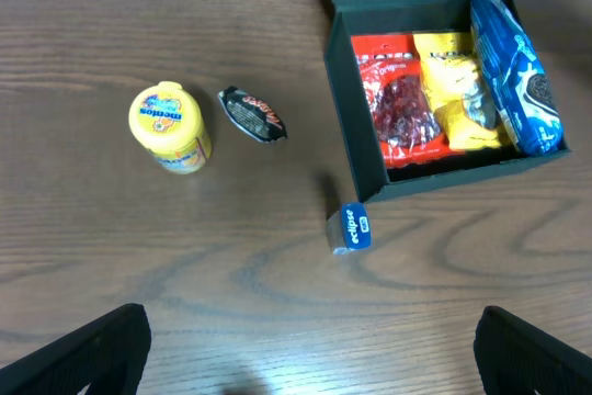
Physically, the black snack packet @ (252, 115) is about 0.08 m in length.
The picture puts the lid @ (164, 110) at a depth of 0.28 m.
The black snack packet @ (252, 115) has a width of 0.04 m.
The black snack packet @ (252, 115) sits 0.38 m from the camera.
The lid @ (164, 110) is approximately 0.06 m in width.
